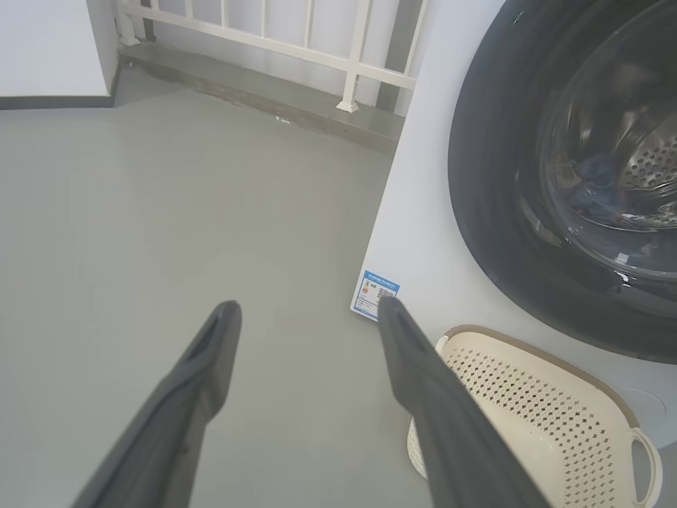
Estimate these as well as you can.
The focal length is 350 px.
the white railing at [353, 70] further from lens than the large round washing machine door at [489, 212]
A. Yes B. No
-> A.
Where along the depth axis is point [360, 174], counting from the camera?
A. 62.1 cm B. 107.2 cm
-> B.
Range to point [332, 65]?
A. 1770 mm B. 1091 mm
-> B.
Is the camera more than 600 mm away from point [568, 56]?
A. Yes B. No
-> B.
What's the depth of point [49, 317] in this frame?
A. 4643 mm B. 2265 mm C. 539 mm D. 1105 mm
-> C.
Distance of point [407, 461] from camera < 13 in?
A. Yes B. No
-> B.
